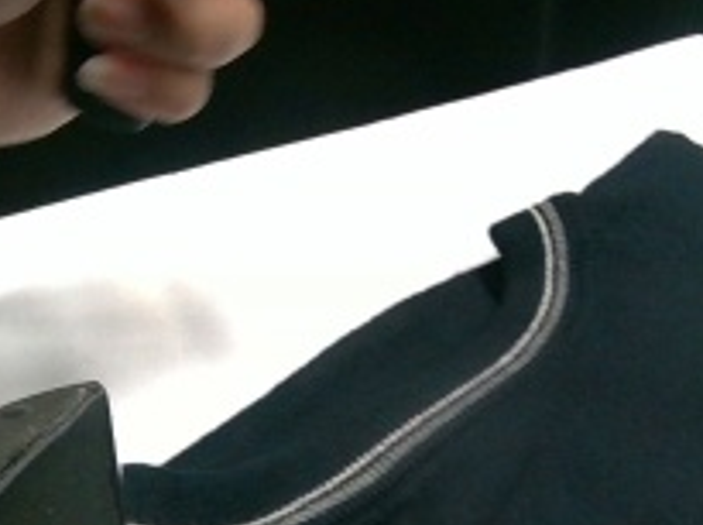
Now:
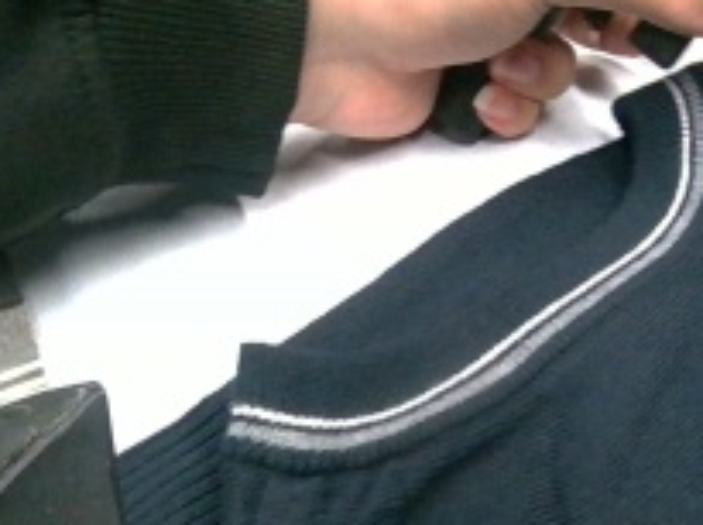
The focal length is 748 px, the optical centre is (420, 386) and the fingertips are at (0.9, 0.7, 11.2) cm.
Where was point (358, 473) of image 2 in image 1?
out of view
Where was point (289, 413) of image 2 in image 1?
out of view
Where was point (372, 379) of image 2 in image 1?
[242, 493]
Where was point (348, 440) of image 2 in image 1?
out of view
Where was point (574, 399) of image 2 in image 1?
[429, 505]
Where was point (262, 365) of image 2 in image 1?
[140, 485]
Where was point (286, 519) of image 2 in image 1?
out of view
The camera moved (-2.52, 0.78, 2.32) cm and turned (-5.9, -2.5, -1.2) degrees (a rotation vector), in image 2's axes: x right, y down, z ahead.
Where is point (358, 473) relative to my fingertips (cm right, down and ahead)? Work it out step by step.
In image 1: out of view, so can't triangulate
Depth: about 15.0 cm
Right of the camera = (x - centre x) * depth / focal length = (358 - 420) * 15.0 / 748 = -1.2 cm
Down from the camera = (y - centre y) * depth / focal length = (473 - 386) * 15.0 / 748 = 1.7 cm
Offset = (right, down, depth) - fingertips = (-1.2, 1.7, 15.0) - (0.9, 0.7, 11.2) = (-2.1, 1.0, 3.8) cm
Between the fingers? no
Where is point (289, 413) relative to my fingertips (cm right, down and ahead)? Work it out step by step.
In image 1: out of view, so can't triangulate
Depth: about 15.2 cm
Right of the camera = (x - centre x) * depth / focal length = (289 - 420) * 15.2 / 748 = -2.7 cm
Down from the camera = (y - centre y) * depth / focal length = (413 - 386) * 15.2 / 748 = 0.5 cm
Offset = (right, down, depth) - fingertips = (-2.7, 0.5, 15.2) - (0.9, 0.7, 11.2) = (-3.6, -0.2, 4.0) cm
Between the fingers? no
